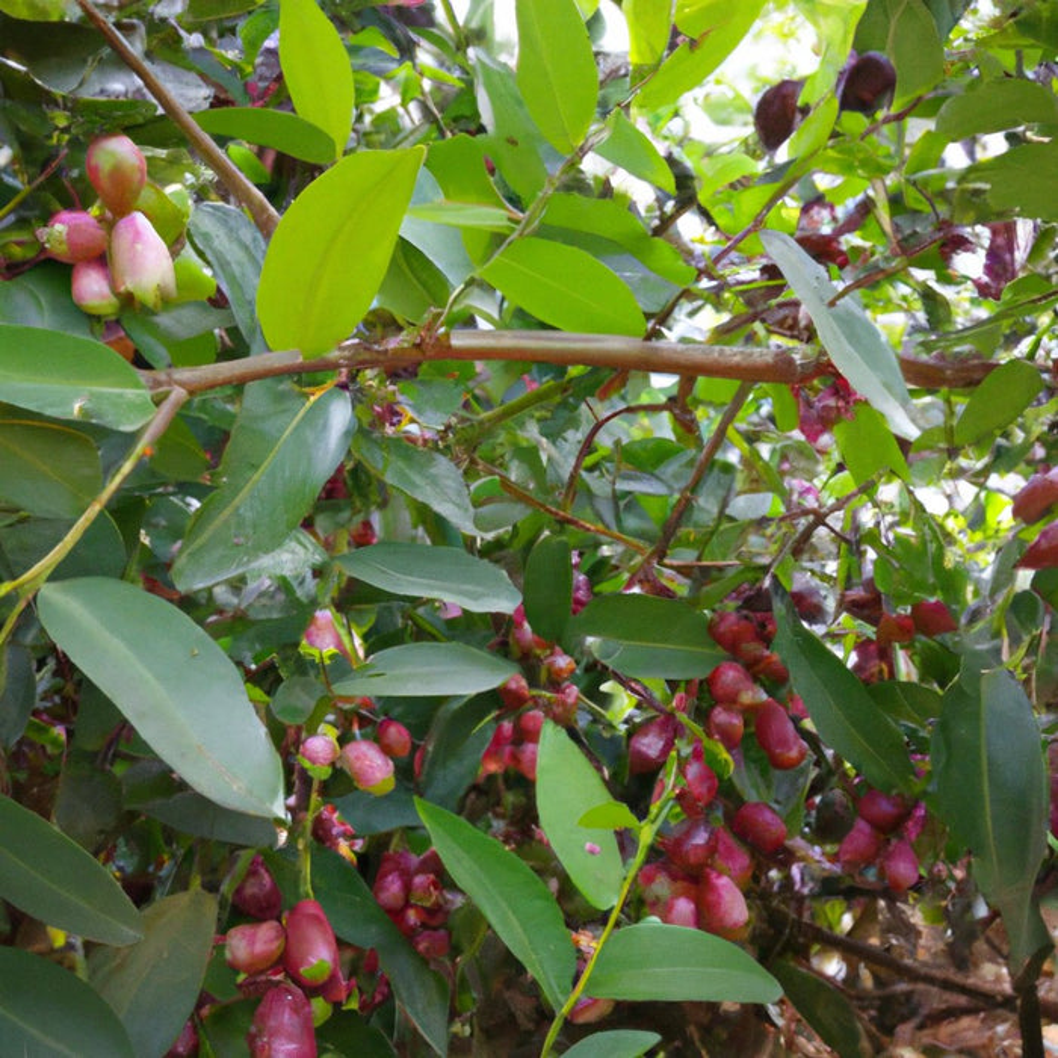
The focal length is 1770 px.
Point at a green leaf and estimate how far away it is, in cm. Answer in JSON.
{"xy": [995, 797], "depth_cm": 46.0}
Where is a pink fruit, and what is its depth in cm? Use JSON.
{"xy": [141, 262], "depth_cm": 44.5}
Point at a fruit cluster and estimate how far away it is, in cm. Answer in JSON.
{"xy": [127, 238], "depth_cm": 44.6}
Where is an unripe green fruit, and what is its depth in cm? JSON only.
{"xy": [117, 171], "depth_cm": 45.1}
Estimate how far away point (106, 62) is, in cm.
48.5
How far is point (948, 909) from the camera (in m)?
0.535
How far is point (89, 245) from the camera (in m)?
0.450
